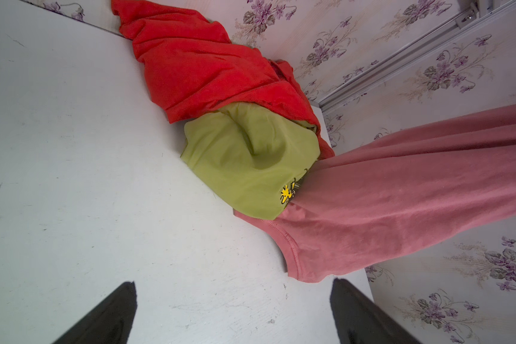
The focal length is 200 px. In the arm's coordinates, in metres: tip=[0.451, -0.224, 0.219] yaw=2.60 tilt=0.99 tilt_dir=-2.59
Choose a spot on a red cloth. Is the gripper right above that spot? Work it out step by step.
Red cloth: pixel (202, 72)
Spot straight below the gripper: (138, 274)
Offset right in the picture ≈ 0.030 m
Offset up in the picture ≈ 0.251 m
Picture right, in the arm's axes = (cos(yaw), sin(yaw)) = (cos(2.60), sin(2.60)) = (-0.857, 0.516)
Picture up, in the arm's axes = (-sin(yaw), cos(yaw)) = (-0.516, -0.857)
Move = offset right × picture right + offset up × picture up = 0.030 × (-0.857, 0.516) + 0.251 × (-0.516, -0.857) = (-0.155, -0.200) m
New position = tip + move = (0.451, -0.224) + (-0.155, -0.200) = (0.296, -0.424) m
Length of the move = √((-0.155)² + (-0.200)²) = 0.253 m
Lined up (within 0.02 m)? 0.253 ≥ 0.02, so no
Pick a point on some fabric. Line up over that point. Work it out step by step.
Fabric: pixel (435, 181)
Spot straight below the gripper: (138, 274)
Offset right in the picture ≈ 0.254 m
Offset up in the picture ≈ 0.091 m
Picture right, in the arm's axes = (cos(yaw), sin(yaw)) = (cos(2.60), sin(2.60)) = (-0.857, 0.516)
Picture up, in the arm's axes = (-sin(yaw), cos(yaw)) = (-0.516, -0.857)
Move = offset right × picture right + offset up × picture up = 0.254 × (-0.857, 0.516) + 0.091 × (-0.516, -0.857) = (-0.265, 0.053) m
New position = tip + move = (0.451, -0.224) + (-0.265, 0.053) = (0.186, -0.171) m
Length of the move = √((-0.265)² + 0.053²) = 0.270 m
Already lined up (within 0.02 m)? 0.270 ≥ 0.02, so no
